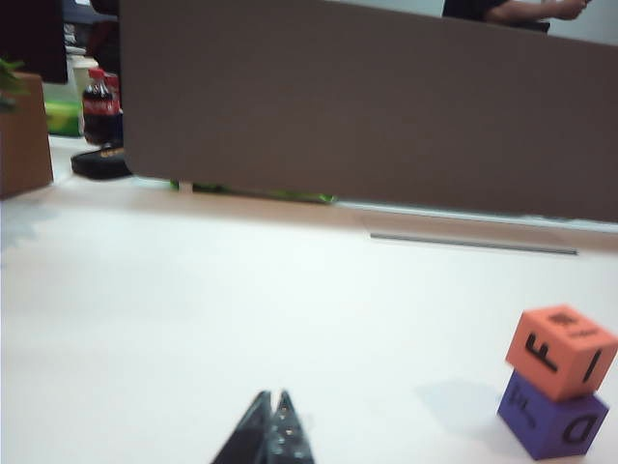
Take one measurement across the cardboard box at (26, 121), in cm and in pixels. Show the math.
Actual size: about 17.8 cm
Edge pixels: (26, 73), (26, 190)
Apparent size = 190 - 73 = 117 px
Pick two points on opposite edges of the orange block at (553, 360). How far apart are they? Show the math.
Actual size: about 6.9 cm
Edge pixels: (536, 387), (583, 316)
Apparent size = sqrt((583 - 536)^2 + (387 - 316)^2) = 85 px
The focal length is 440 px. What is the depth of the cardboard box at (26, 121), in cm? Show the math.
Depth = focal length * actual size / apparent size = 440 * 17.8 / 117 = 66.9 cm
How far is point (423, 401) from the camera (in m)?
0.39
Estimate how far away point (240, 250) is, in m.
0.61
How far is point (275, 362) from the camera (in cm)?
40.9
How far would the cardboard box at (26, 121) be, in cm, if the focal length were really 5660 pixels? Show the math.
Depth = focal length * actual size / apparent size = 5660 * 17.8 / 117 = 861.1 cm
